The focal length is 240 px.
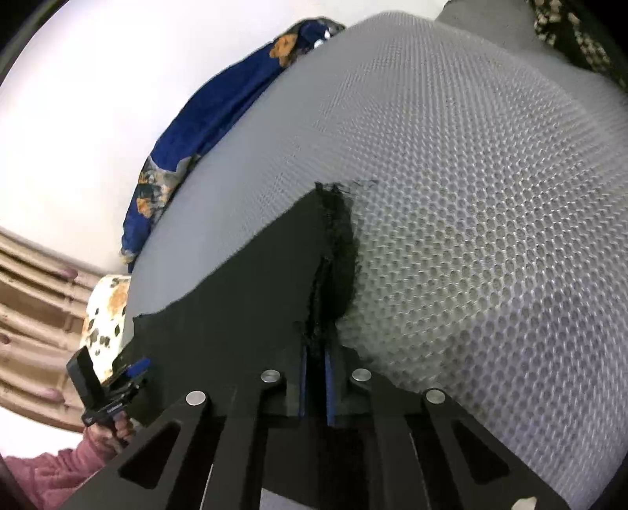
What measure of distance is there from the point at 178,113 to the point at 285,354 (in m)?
0.54

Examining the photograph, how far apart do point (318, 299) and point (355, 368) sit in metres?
0.05

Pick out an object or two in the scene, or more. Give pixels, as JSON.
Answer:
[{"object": "pink sleeve", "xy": [51, 471]}]

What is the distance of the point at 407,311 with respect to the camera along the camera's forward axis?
0.10 meters

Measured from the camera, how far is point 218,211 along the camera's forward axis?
283mm

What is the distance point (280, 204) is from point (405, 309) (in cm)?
13.2

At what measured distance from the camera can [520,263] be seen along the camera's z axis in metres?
0.07

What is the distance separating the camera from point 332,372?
7.9cm

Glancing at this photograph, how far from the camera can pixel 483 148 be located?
9.1 cm

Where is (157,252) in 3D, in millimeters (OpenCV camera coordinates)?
(-357, -34, 480)

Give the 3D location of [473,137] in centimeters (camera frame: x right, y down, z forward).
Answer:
(8.7, -7.0, 9.6)

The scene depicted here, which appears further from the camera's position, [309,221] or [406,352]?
[309,221]

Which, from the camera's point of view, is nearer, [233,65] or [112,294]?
[233,65]

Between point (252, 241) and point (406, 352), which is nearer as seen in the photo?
point (406, 352)

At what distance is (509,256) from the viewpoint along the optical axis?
2.89 inches

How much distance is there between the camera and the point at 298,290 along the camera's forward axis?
0.15m

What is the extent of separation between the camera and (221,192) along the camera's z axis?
29.7 cm

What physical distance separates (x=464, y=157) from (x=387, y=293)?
0.08 m
